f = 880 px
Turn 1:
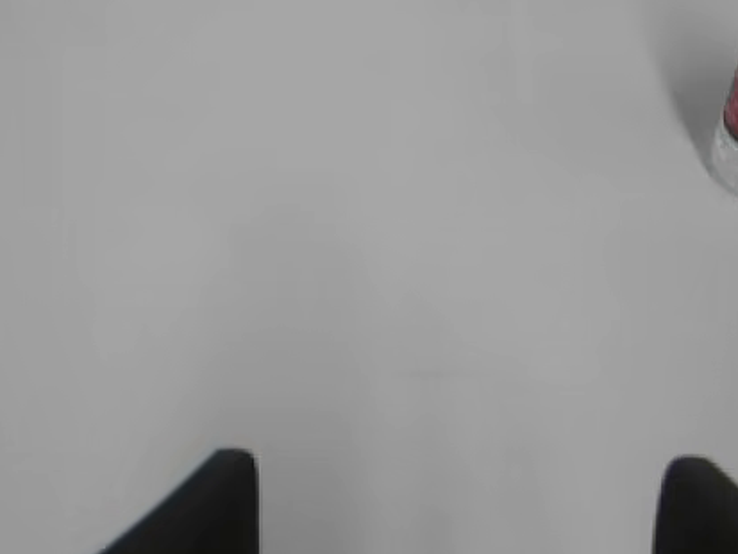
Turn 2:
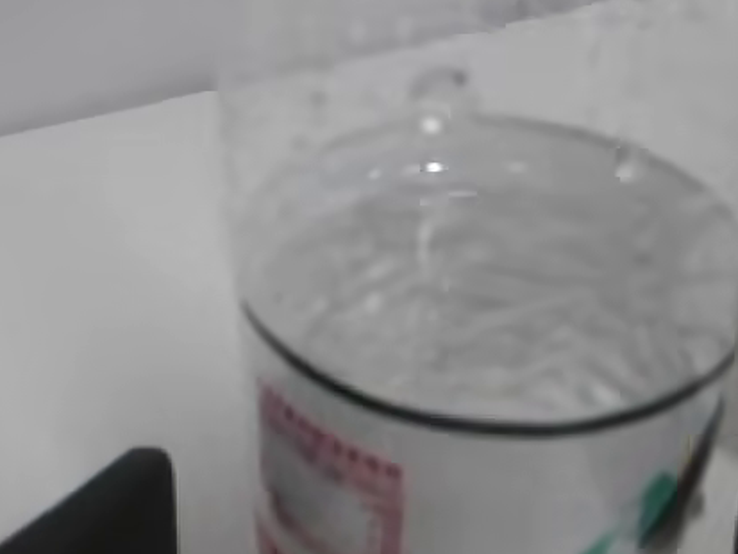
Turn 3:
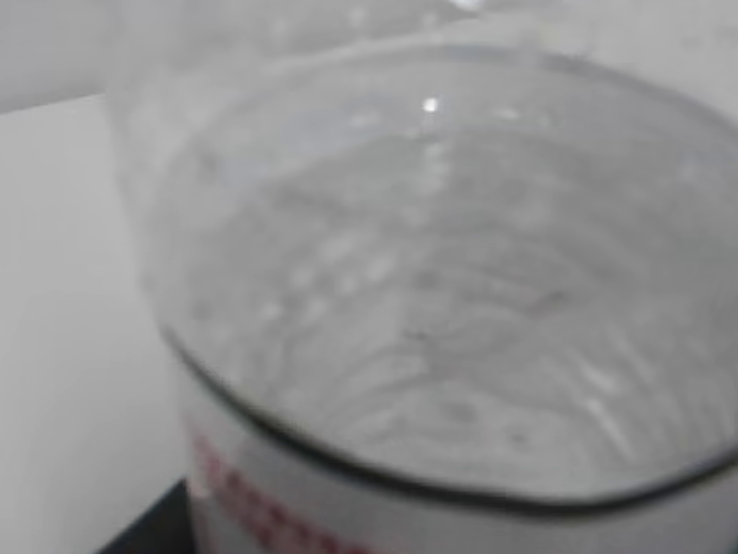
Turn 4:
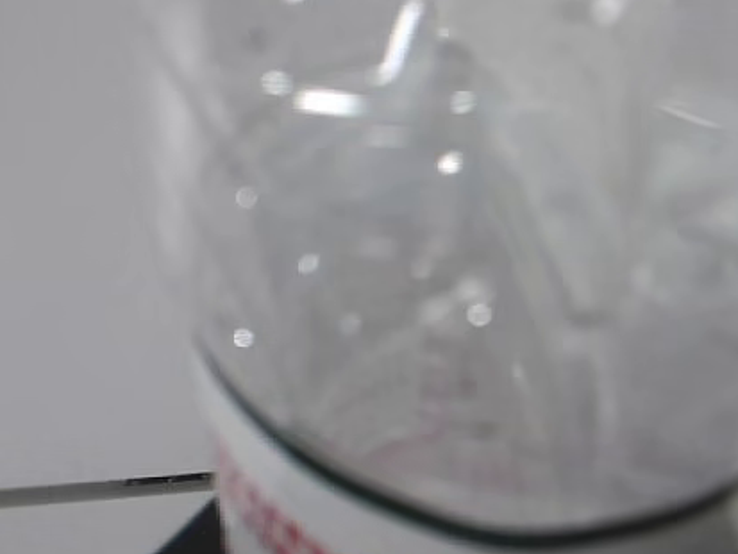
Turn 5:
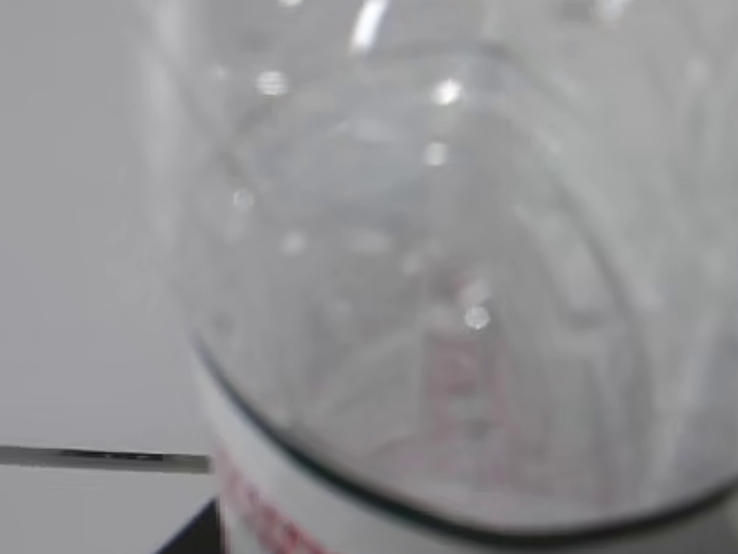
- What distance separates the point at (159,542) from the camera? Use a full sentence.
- The range from the camera to the point at (159,542) is 395 millimeters.
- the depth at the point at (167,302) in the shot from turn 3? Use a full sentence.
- The point at (167,302) in the shot from turn 3 appears at a camera distance of 261 millimeters.
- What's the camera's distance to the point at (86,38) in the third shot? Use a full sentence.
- The photo places the point at (86,38) in the third shot at a depth of 369 millimeters.
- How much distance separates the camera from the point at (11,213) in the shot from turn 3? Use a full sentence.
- By my estimate, the point at (11,213) in the shot from turn 3 is 297 millimeters from the camera.
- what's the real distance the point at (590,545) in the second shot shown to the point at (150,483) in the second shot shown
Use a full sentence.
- Measured in 3D, the distance from the point at (590,545) in the second shot shown to the point at (150,483) in the second shot shown is 54 millimeters.
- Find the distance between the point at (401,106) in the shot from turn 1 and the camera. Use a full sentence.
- Measured from the camera, the point at (401,106) in the shot from turn 1 is 521 millimeters away.
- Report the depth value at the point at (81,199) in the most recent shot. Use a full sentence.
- Measured from the camera, the point at (81,199) in the most recent shot is 387 millimeters away.
